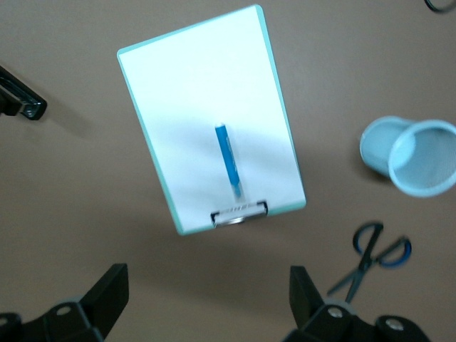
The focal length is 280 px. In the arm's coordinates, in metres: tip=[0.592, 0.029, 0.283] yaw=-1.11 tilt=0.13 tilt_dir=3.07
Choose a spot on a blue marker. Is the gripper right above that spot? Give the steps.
Blue marker: at (228, 159)
Going straight down, the gripper lands at: (232, 171)
Offset right in the picture ≈ -0.005 m
Offset up in the picture ≈ 0.018 m
Picture right, in the arm's axes = (cos(yaw), sin(yaw)) = (cos(-1.11), sin(-1.11)) = (0.445, -0.896)
Picture up, in the arm's axes = (-sin(yaw), cos(yaw)) = (0.896, 0.445)
Move = offset right × picture right + offset up × picture up = -0.005 × (0.445, -0.896) + 0.018 × (0.896, 0.445) = (0.014, 0.012) m
Target = tip + move = (0.592, 0.029) + (0.014, 0.012) = (0.606, 0.041) m
Distance to move = √(0.014² + 0.012²) = 0.018 m
Lined up (within 0.02 m)? 0.018 < 0.02, so yes
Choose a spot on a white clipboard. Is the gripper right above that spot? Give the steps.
White clipboard: at (193, 86)
Going straight down, the gripper lands at: (232, 171)
Offset right in the picture ≈ -0.057 m
Offset up in the picture ≈ 0.129 m
Picture right, in the arm's axes = (cos(yaw), sin(yaw)) = (cos(-1.11), sin(-1.11)) = (0.445, -0.896)
Picture up, in the arm's axes = (-sin(yaw), cos(yaw)) = (0.896, 0.445)
Move = offset right × picture right + offset up × picture up = -0.057 × (0.445, -0.896) + 0.129 × (0.896, 0.445) = (0.090, 0.108) m
Target = tip + move = (0.592, 0.029) + (0.090, 0.108) = (0.682, 0.137) m
Distance to move = √(0.090² + 0.108²) = 0.141 m
Lined up (within 0.02 m)? 0.141 ≥ 0.02, so no
